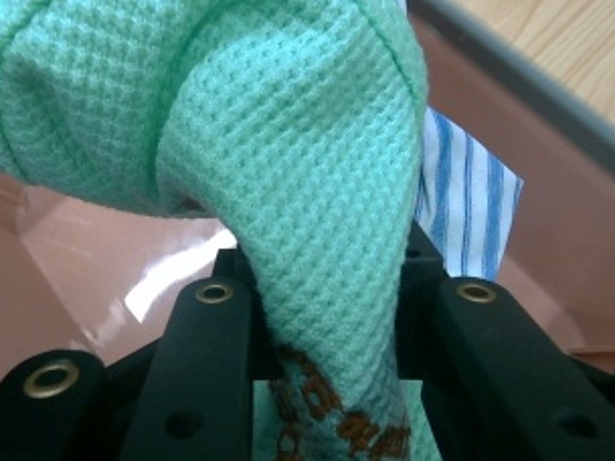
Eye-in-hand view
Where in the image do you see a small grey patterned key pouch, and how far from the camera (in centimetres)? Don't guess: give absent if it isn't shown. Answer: absent
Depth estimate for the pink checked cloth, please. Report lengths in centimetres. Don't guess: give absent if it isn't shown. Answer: absent
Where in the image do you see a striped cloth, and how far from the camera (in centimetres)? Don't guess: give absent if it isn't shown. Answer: (x=468, y=207), 19.2 cm
